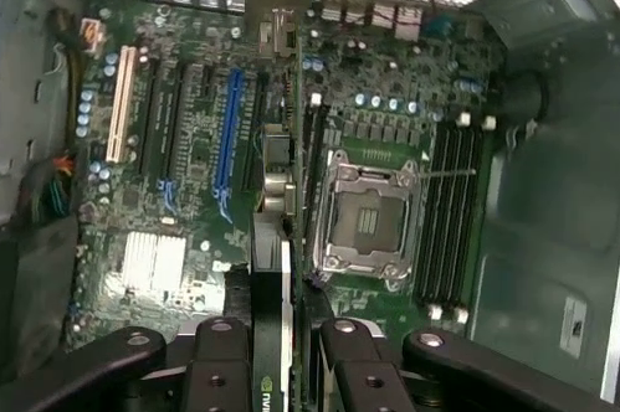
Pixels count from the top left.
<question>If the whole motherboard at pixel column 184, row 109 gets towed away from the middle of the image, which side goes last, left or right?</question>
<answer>Right.</answer>
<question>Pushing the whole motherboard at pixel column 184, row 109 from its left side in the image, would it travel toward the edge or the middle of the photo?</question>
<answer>The middle.</answer>
